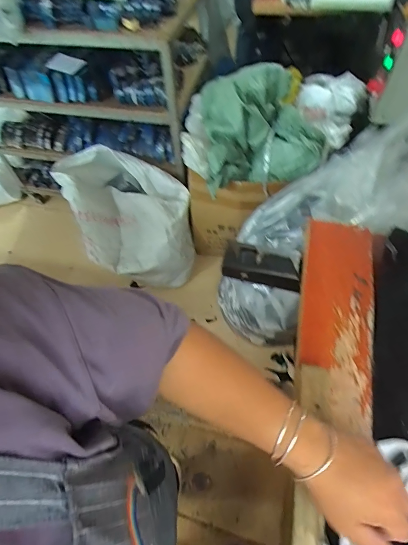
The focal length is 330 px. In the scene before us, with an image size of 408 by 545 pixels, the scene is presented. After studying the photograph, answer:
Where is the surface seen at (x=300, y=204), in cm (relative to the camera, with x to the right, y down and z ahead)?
(29.7, -21.0, 101.2)

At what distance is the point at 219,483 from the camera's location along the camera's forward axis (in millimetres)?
1158

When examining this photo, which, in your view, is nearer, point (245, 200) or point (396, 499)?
point (396, 499)

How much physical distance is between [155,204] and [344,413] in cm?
128.1

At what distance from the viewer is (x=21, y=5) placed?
93.6 cm

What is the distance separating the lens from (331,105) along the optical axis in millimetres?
1221

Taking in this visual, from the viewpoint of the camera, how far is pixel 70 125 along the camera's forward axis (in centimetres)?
147.3

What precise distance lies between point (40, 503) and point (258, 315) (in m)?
0.834

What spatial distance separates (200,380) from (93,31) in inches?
45.27

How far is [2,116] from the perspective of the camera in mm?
1458

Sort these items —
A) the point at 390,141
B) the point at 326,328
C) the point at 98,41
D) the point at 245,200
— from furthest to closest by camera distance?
the point at 245,200 > the point at 98,41 > the point at 390,141 > the point at 326,328

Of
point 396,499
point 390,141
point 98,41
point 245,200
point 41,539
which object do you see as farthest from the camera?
point 245,200

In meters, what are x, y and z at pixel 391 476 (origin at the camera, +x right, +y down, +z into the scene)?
(0.184, 0.200, 0.322)

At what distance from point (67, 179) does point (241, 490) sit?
4.458 ft

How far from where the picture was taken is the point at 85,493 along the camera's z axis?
0.667 feet

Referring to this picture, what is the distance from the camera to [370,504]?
1.000ft

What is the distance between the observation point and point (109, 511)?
214mm

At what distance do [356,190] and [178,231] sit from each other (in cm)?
94.6

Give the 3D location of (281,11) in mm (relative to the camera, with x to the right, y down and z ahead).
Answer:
(278, -938, 1178)

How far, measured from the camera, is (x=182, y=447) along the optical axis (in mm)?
1222

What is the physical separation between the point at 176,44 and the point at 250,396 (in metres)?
1.513

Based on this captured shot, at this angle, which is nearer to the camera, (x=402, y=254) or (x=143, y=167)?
(x=402, y=254)

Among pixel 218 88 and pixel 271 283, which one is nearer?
pixel 271 283
